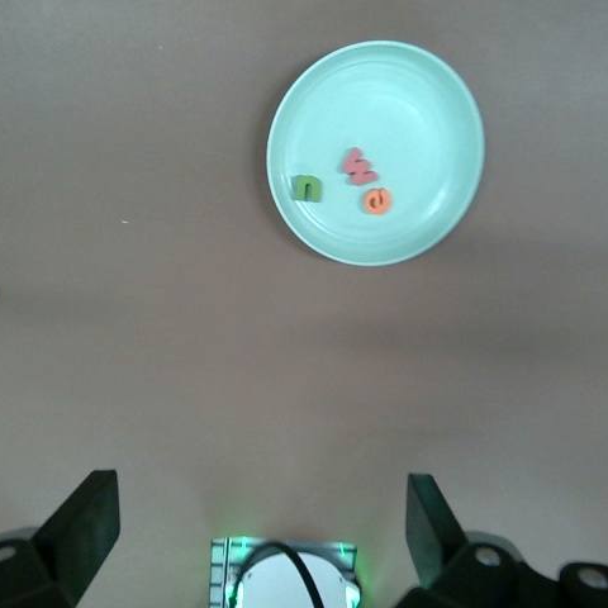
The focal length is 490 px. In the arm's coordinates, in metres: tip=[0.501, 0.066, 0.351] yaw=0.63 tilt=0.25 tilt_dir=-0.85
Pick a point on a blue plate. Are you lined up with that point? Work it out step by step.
Blue plate: at (388, 100)
Going straight down, the gripper lands at: (276, 240)
Offset right in the image ≈ 0.105 m
Offset up in the image ≈ 0.131 m
Image right, in the arm's axes = (cos(yaw), sin(yaw)) = (cos(0.63), sin(0.63)) = (0.808, 0.589)
Image up, in the arm's axes = (-sin(yaw), cos(yaw)) = (-0.589, 0.808)
Move = offset right × image right + offset up × image up = 0.105 × (0.808, 0.589) + 0.131 × (-0.589, 0.808) = (0.008, 0.168) m
Goal = tip + move = (0.501, 0.066) + (0.008, 0.168) = (0.509, 0.234) m
Distance to move = √(0.008² + 0.168²) = 0.168 m
Lined up (within 0.02 m)? 0.168 ≥ 0.02, so no
